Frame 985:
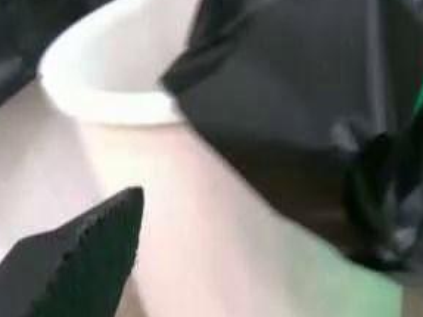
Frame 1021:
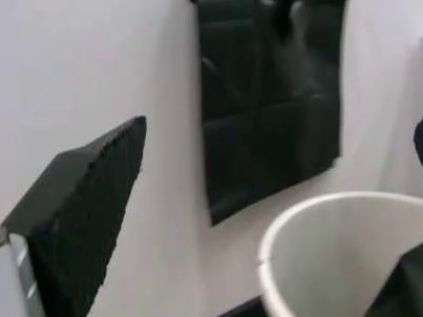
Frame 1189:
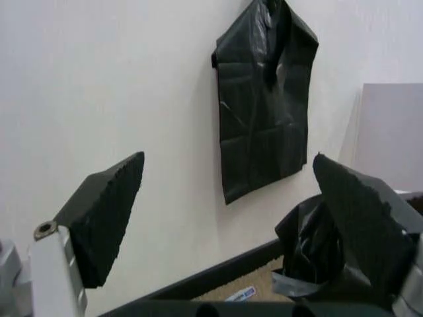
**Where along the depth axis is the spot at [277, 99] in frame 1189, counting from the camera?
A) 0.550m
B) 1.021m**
A

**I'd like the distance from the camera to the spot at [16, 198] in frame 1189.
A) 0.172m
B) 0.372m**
B

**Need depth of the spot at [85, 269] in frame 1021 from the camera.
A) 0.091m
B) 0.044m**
A

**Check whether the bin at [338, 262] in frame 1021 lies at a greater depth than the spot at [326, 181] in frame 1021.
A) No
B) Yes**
A

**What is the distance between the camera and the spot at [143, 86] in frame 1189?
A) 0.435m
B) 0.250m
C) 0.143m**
A

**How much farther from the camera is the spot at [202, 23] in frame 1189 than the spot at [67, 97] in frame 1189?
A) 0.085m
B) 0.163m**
A

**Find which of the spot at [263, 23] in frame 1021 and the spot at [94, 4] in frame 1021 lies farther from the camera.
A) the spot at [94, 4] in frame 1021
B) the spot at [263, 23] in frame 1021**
B

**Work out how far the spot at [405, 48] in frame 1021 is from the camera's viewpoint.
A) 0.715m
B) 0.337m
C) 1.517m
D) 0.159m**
A

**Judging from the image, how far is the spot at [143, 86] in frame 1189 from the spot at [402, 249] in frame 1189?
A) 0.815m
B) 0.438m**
B

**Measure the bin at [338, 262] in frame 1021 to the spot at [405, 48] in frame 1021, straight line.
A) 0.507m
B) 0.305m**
A

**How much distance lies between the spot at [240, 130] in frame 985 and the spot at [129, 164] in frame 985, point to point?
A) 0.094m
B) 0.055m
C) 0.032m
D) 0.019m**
A

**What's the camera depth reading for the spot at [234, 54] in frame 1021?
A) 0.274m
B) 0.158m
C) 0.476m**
C

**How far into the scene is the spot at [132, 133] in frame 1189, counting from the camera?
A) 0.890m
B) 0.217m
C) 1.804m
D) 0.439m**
D

